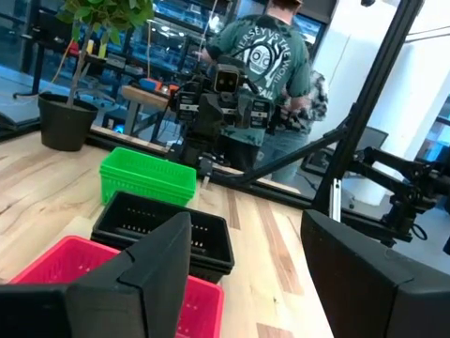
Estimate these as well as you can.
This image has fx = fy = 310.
fingertip proximity the black basket at (x=134, y=214) or the red basket at (x=78, y=254): red basket
